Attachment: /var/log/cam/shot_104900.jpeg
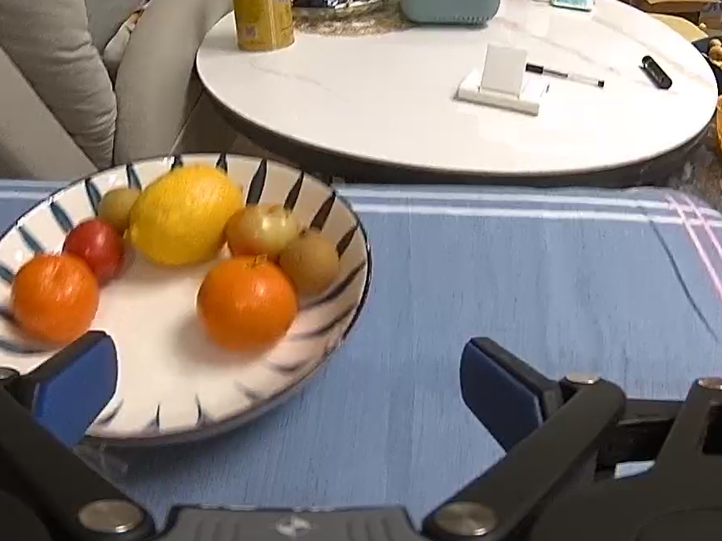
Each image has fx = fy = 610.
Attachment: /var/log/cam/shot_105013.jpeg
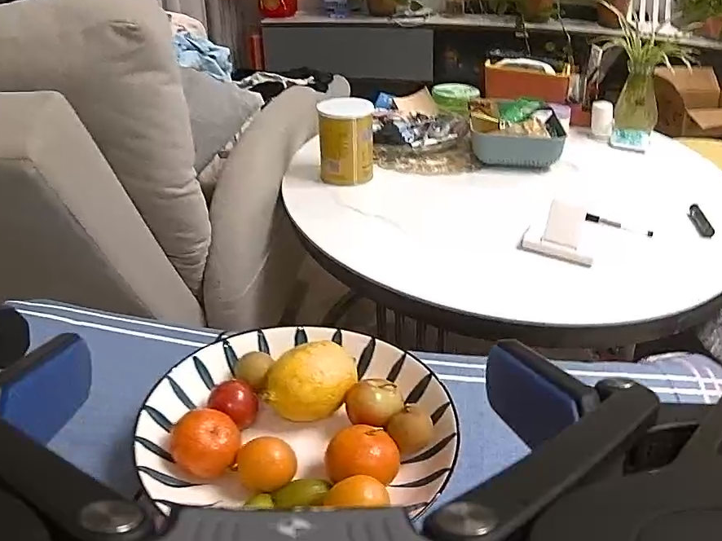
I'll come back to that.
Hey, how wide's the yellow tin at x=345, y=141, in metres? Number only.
0.082
